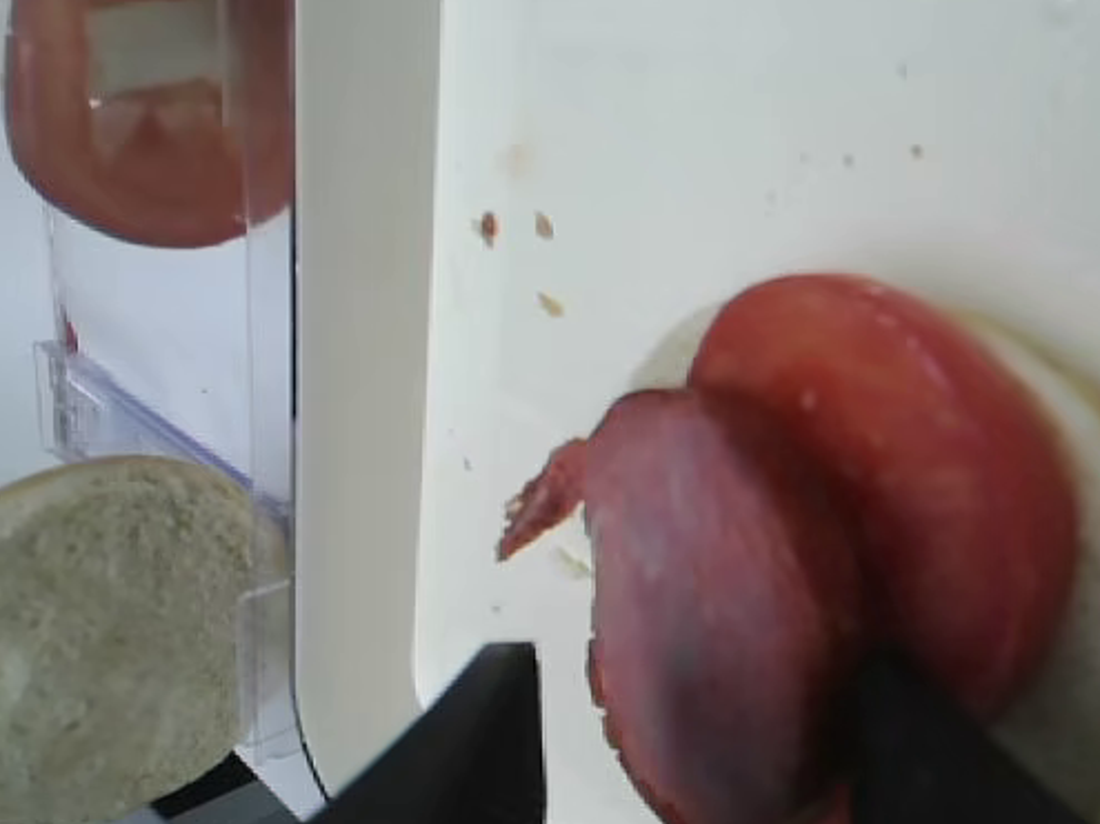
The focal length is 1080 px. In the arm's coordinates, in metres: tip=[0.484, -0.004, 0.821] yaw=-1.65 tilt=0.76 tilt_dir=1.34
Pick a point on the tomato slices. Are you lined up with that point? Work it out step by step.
Tomato slices: at (950, 489)
Going straight down, the gripper lands at: (713, 721)
Gap right in the image ≈ 0.016 m
Gap up in the image ≈ 0.025 m
Image right, in the arm's axes = (cos(yaw), sin(yaw)) = (cos(-1.65), sin(-1.65)) = (-0.079, -0.997)
Image up, in the arm's axes = (-sin(yaw), cos(yaw)) = (0.997, -0.079)
Move = gap right × image right + gap up × image up = 0.016 × (-0.079, -0.997) + 0.025 × (0.997, -0.079) = (0.024, -0.018) m
Target = tip + move = (0.484, -0.004) + (0.024, -0.018) = (0.508, -0.022) m
Distance to move = √(0.024² + (-0.018)²) = 0.030 m
Lined up (within 0.02 m)? 0.030 ≥ 0.02, so no
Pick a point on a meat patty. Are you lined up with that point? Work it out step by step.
Meat patty: at (707, 622)
Going straight down, the gripper lands at: (713, 721)
Gap right in the image ≈ -0.001 m
Gap up in the image ≈ 0.011 m
Image right, in the arm's axes = (cos(yaw), sin(yaw)) = (cos(-1.65), sin(-1.65)) = (-0.079, -0.997)
Image up, in the arm's axes = (-sin(yaw), cos(yaw)) = (0.997, -0.079)
Move = gap right × image right + gap up × image up = -0.001 × (-0.079, -0.997) + 0.011 × (0.997, -0.079) = (0.011, 0.000) m
Target = tip + move = (0.484, -0.004) + (0.011, 0.000) = (0.495, -0.004) m
Distance to move = √(0.011² + 0.000²) = 0.011 m
Lined up (within 0.02 m)? 0.011 < 0.02, so yes
